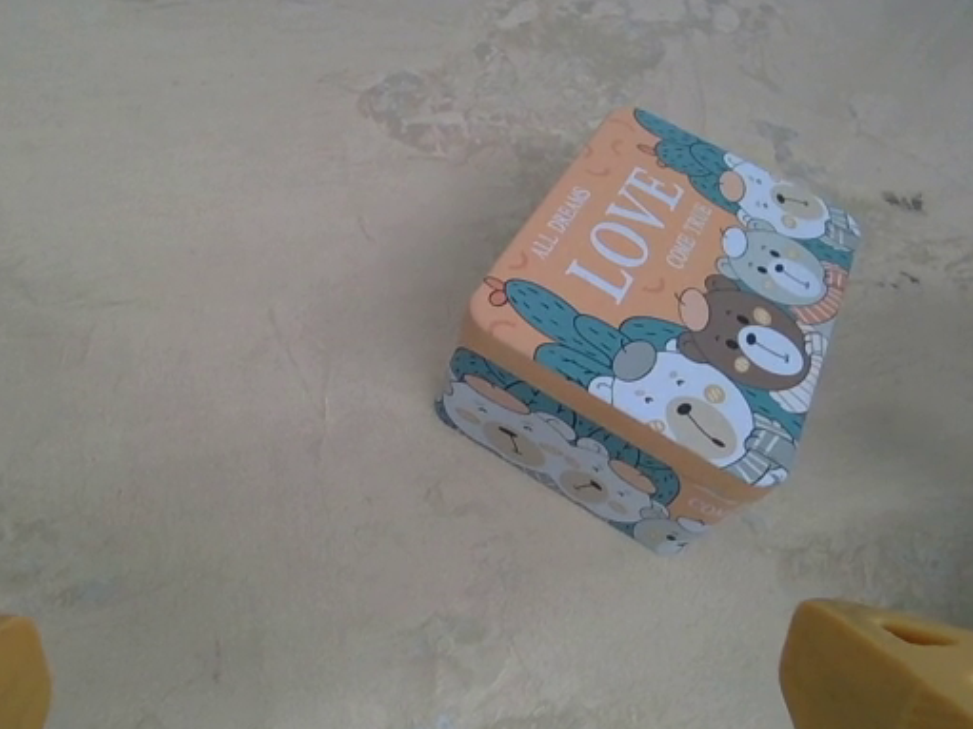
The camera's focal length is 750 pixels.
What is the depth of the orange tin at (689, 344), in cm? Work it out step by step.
Physical span ≈ 12.8 cm
Edge pixels: (516, 238), (804, 415)
Span in pixels = √((804 - 516)² + (415 - 238)²) = 338 px
Distance = focal length · physical span / span in pixels = 750 · 12.8 / 338 = 28.4 cm
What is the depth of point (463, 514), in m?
0.310
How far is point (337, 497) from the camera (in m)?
0.305
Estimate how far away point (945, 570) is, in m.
0.332
